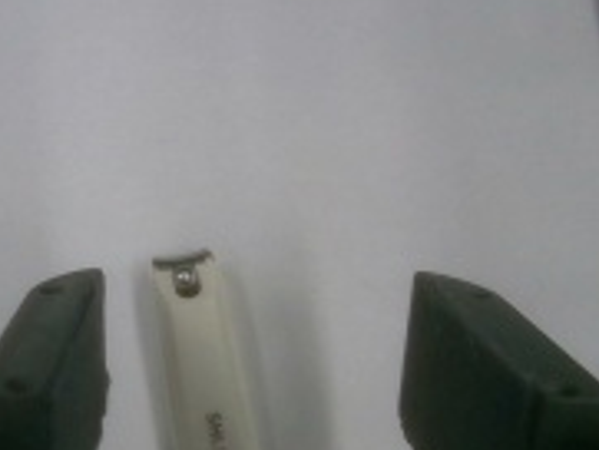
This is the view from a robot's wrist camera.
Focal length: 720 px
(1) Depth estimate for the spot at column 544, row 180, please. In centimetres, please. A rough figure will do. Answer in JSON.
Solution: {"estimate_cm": 15}
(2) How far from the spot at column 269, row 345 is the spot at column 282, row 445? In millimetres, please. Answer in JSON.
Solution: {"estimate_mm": 18}
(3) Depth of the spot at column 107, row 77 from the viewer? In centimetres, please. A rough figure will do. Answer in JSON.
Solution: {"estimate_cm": 14}
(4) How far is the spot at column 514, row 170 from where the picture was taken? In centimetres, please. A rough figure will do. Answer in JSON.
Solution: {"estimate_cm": 15}
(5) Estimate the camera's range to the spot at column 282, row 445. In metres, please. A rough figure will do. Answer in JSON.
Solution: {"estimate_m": 0.13}
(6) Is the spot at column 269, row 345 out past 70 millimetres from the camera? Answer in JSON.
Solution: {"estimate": true}
